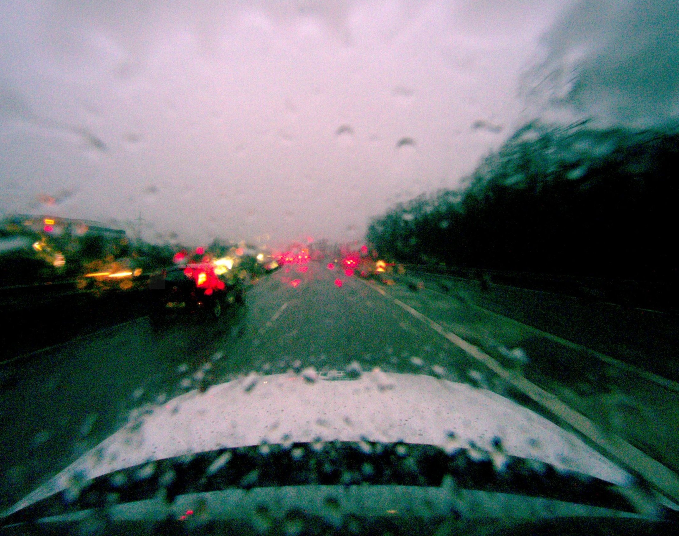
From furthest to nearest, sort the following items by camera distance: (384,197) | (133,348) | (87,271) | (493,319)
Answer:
(87,271) > (384,197) > (493,319) > (133,348)

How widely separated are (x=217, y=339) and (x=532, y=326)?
20.7 ft

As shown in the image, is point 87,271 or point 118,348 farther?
point 87,271

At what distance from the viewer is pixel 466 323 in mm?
6709

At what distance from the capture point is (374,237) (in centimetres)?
2118

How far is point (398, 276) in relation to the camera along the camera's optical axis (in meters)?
21.0

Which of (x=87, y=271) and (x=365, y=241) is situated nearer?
(x=365, y=241)

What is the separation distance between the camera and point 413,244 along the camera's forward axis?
20956 mm

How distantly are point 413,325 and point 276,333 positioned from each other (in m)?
2.88

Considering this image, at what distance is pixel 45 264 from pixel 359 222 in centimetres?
2211

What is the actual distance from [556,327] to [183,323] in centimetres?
766

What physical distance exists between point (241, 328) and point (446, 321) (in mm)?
4471

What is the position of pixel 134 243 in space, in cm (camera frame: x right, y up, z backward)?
(-2194, 258, -3217)

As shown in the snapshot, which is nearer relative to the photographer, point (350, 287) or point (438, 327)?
point (438, 327)

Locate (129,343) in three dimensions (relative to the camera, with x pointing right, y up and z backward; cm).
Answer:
(-408, -145, -594)

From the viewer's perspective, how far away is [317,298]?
11.3 metres

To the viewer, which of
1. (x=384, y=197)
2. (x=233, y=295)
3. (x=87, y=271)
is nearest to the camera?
(x=233, y=295)

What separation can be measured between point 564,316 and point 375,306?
13.9 metres

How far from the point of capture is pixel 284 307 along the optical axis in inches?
377

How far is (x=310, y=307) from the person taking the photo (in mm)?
9226

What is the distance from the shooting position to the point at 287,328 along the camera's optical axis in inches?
256

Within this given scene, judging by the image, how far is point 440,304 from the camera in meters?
9.46

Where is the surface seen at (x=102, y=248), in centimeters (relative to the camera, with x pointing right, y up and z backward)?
(-2136, 171, -2707)
